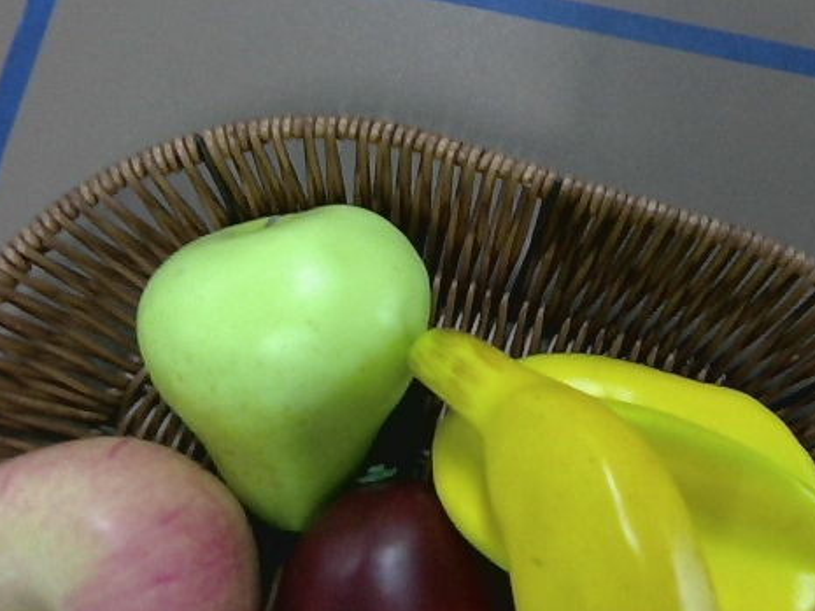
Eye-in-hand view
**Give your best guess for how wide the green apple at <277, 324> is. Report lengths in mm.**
73 millimeters.

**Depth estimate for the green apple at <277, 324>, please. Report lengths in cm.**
19.1 centimeters.

